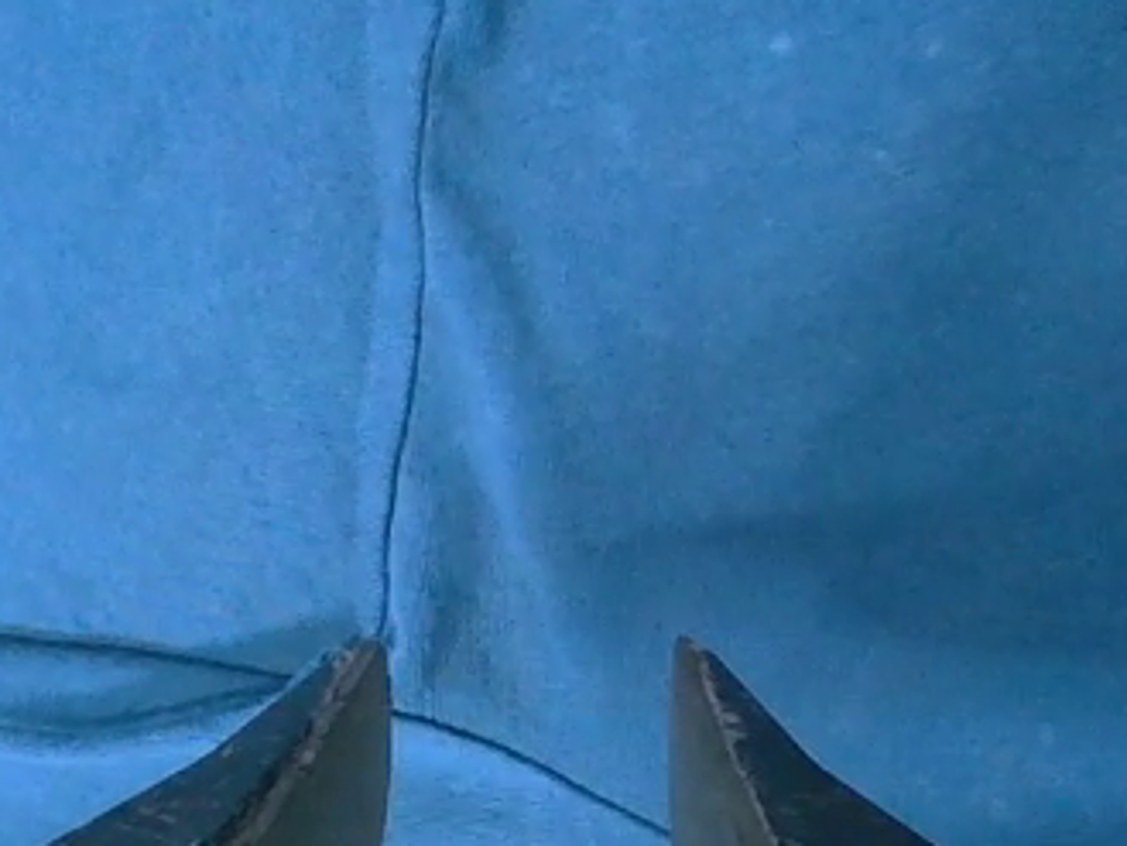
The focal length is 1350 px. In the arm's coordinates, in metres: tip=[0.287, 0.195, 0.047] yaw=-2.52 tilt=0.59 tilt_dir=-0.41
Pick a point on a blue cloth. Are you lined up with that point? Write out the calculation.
Blue cloth: pixel (960, 214)
Spot straight below the gripper: (618, 569)
Error right in the image ≈ 0.040 m
Error up in the image ≈ 0.049 m
Image right, in the arm's axes = (cos(yaw), sin(yaw)) = (cos(-2.52), sin(-2.52)) = (-0.813, -0.582)
Image up, in the arm's axes = (-sin(yaw), cos(yaw)) = (0.582, -0.813)
Move = error right × image right + error up × image up = 0.040 × (-0.813, -0.582) + 0.049 × (0.582, -0.813) = (-0.004, -0.063) m
Goal = tip + move = (0.287, 0.195) + (-0.004, -0.063) = (0.283, 0.132) m
Distance to move = √((-0.004)² + (-0.063)²) = 0.063 m
Lined up (within 0.02 m)? 0.063 ≥ 0.02, so no
